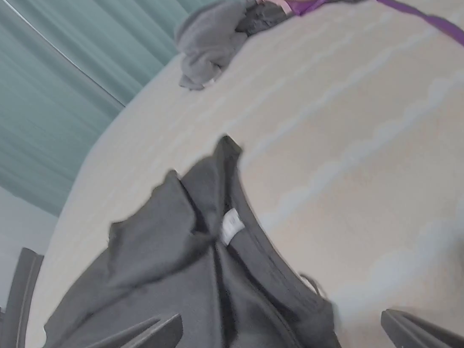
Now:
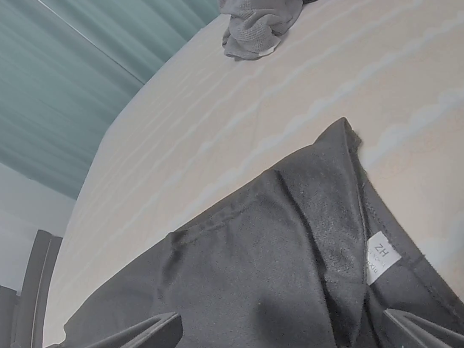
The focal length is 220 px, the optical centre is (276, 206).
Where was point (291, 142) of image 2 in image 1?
[203, 155]
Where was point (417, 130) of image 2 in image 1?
[278, 136]
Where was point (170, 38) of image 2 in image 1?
[148, 63]
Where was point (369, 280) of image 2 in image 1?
[224, 242]
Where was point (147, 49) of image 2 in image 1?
[127, 73]
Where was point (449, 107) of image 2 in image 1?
[305, 115]
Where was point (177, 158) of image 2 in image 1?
[136, 173]
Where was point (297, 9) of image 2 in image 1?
[240, 42]
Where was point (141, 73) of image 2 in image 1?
[122, 96]
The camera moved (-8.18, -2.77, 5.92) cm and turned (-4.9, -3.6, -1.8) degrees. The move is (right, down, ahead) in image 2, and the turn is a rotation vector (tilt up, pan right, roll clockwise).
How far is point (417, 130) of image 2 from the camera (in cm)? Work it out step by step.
Match in image 1: (278, 136)
Lens distortion: too large to triangulate
Depth ≈ 13.1 cm
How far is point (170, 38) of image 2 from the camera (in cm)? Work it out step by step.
Match in image 1: (148, 63)
Lens distortion: too large to triangulate
Depth ≈ 112.5 cm
